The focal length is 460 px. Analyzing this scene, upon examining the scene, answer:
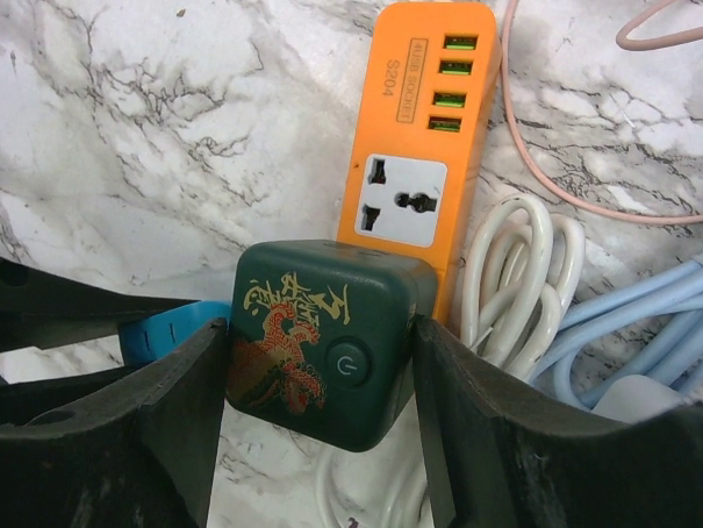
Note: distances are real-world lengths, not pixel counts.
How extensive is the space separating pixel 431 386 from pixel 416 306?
0.081ft

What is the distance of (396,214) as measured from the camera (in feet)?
0.601

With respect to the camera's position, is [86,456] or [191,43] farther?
[191,43]

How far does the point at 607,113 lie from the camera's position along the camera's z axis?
0.196 metres

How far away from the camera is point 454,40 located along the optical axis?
177 millimetres

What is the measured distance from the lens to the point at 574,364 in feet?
0.668

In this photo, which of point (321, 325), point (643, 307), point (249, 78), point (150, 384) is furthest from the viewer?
point (249, 78)

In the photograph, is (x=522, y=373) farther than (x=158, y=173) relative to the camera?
No

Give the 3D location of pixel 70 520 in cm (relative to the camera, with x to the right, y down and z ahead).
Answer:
(-4.0, 3.6, 6.3)

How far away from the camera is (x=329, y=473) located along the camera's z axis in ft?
0.768

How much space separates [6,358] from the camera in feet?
0.931

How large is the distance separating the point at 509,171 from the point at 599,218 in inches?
1.71

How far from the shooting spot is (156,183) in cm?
25.1

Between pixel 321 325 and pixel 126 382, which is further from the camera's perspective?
pixel 321 325

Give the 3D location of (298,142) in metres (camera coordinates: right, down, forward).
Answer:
(-0.027, -0.061, 0.230)

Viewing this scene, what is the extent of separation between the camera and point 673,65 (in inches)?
7.44

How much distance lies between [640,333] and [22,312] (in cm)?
23.1

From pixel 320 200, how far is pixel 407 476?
0.142m

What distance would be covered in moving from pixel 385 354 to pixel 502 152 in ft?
0.407

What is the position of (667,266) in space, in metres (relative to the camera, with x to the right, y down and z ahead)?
(0.134, 0.001, 0.192)

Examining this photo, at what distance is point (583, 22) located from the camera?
196 millimetres

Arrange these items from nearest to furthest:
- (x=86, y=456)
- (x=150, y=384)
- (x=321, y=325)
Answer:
(x=86, y=456)
(x=150, y=384)
(x=321, y=325)

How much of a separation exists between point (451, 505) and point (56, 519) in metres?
0.084
